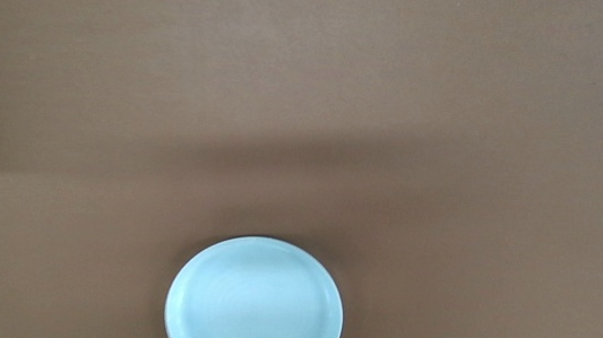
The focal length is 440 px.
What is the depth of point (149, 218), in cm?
44.8
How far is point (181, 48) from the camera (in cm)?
39.9
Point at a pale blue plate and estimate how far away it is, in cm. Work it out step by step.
Pixel: (253, 312)
Opposite edges: (165, 315), (342, 315)
Size in the image = 342 − 165 = 177 px
True size ≈ 18.6 cm
Depth = focal length × true size / size in the image = 440 × 18.6 / 177 = 46.2 cm
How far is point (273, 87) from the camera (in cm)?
40.7
